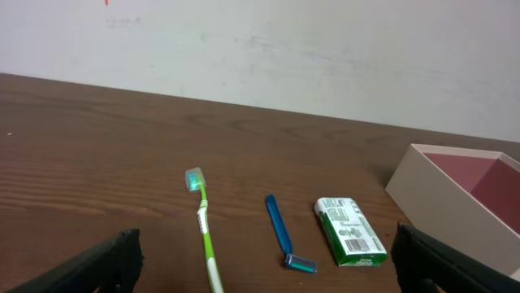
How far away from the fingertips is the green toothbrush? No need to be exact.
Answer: 26 centimetres
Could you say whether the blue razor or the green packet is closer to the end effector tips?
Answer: the blue razor
